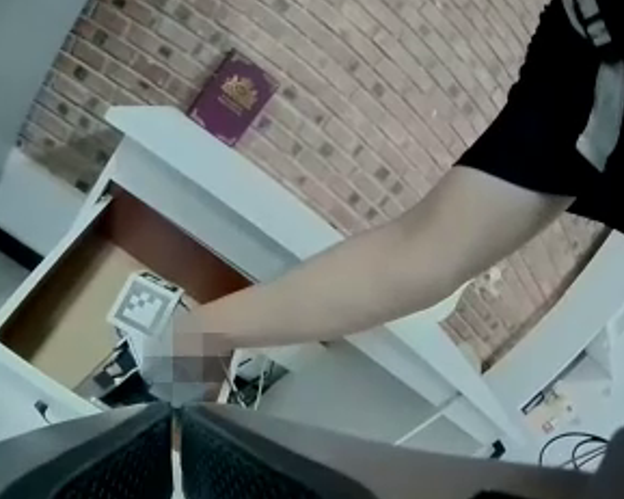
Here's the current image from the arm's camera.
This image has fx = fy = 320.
camera proximity the point at (402, 42) vs the point at (57, 165): point at (57, 165)
the point at (415, 113) observed depth (m): 1.06
the point at (70, 374) observed depth (m): 0.33
depth to the point at (402, 424) (m): 0.79
distance camera to the point at (68, 316) (m): 0.36
distance the point at (55, 417) to the point at (57, 165) (m): 0.85
the point at (55, 417) z distance from camera (m): 0.27
